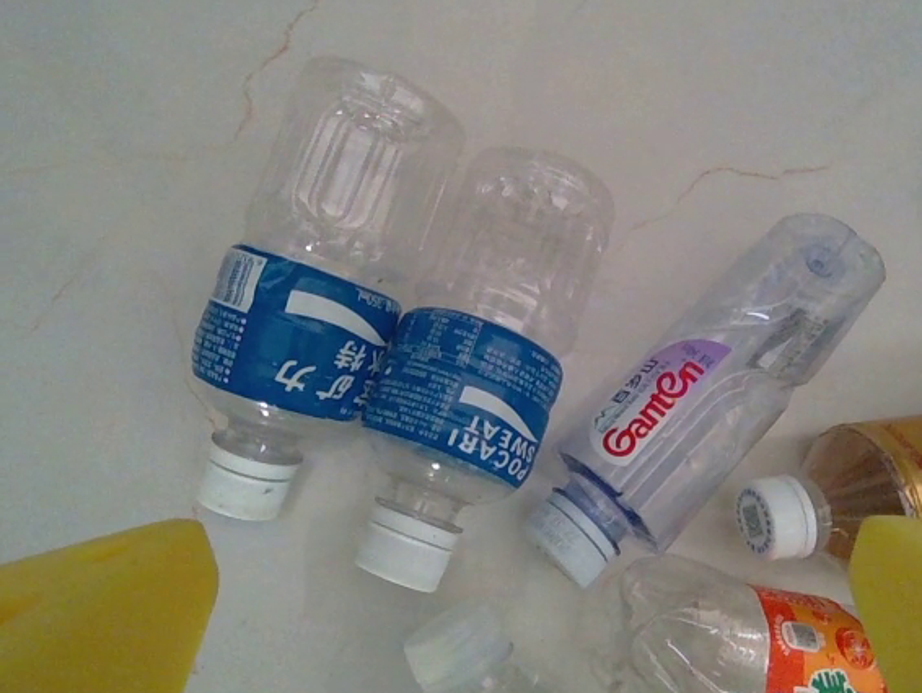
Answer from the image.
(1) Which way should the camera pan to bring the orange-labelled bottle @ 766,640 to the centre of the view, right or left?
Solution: right
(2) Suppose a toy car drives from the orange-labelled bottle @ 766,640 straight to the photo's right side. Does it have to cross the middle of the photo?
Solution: no
